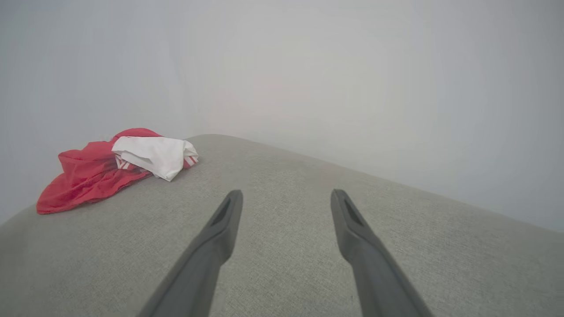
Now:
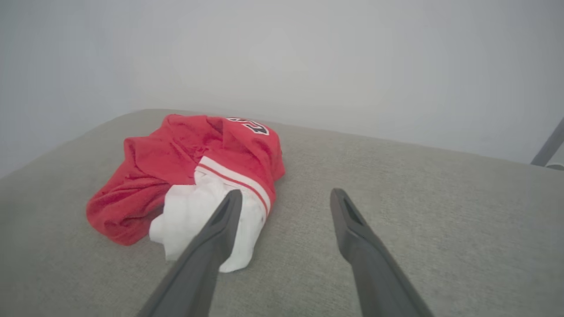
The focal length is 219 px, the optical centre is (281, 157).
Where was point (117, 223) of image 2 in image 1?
hidden
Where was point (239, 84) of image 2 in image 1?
[305, 120]
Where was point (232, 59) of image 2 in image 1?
[302, 96]
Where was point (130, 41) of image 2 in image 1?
[207, 69]
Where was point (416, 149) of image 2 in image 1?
[524, 231]
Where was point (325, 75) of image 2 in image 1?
[402, 124]
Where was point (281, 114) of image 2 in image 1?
[344, 155]
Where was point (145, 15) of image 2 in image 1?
[225, 47]
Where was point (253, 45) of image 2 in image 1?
[326, 85]
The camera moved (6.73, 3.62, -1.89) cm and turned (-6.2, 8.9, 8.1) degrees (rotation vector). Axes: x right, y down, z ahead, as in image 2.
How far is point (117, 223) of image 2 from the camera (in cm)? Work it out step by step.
In image 1: hidden, so can't triangulate
Estimated depth ~ 21.4 cm
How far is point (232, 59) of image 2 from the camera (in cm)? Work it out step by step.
In image 1: (302, 96)
Lens distortion: small
With the camera's turn undone = (302, 96) rotated by (6.2, -8.9, -8.1) degrees = (257, 70)
Parallax in x = 257 - 232 = 25 px
Pixels from centre = 257 - 281 = -24 px
Depth = (focal length * move right - pixels from centre * move ahead) / parallax = (219 * 6.73 - (-24) * (-1.89)) / 25 = (1473.87 - 45.36) / 25 = 1428.51 / 25 = 57.1 cm
